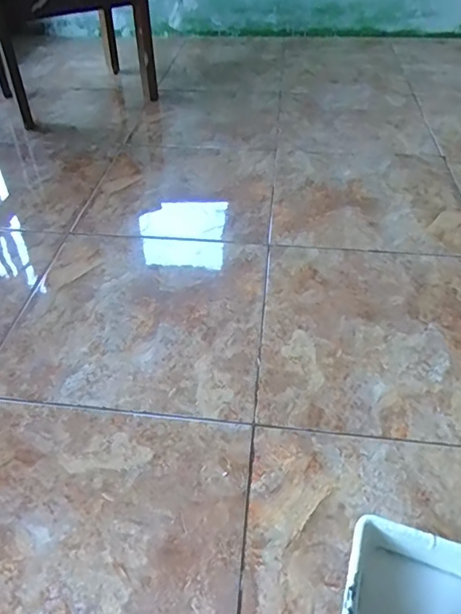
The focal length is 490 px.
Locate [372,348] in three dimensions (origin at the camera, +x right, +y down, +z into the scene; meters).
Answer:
(0.212, 0.062, 0.741)

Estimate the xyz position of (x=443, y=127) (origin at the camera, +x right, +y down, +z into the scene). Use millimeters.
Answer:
(574, -487, 1332)

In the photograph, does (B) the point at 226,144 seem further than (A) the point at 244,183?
Yes

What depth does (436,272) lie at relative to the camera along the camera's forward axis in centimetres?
87.3

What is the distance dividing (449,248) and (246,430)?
1.810 ft

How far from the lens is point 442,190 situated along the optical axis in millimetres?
1077

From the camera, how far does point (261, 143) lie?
4.114ft

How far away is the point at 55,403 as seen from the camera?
0.67 meters

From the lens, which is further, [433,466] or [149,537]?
[433,466]

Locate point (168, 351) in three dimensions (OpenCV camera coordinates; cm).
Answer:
(-9.4, 6.7, 73.6)

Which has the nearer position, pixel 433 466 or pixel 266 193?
pixel 433 466

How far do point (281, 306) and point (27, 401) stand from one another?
1.367ft

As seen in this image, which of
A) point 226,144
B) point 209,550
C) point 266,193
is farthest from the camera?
point 226,144

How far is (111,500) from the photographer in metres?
0.57

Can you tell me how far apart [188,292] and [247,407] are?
25.8 centimetres

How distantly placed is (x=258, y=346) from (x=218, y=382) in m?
0.09

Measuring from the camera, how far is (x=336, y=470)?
59.9 cm

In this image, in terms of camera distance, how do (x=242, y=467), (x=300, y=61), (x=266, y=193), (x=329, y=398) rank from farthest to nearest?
(x=300, y=61)
(x=266, y=193)
(x=329, y=398)
(x=242, y=467)

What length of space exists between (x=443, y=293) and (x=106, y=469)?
0.60m

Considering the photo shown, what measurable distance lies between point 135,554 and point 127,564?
0.49 inches

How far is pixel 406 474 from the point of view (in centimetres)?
59.5

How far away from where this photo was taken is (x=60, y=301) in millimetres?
819

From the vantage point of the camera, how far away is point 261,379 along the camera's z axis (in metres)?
0.70
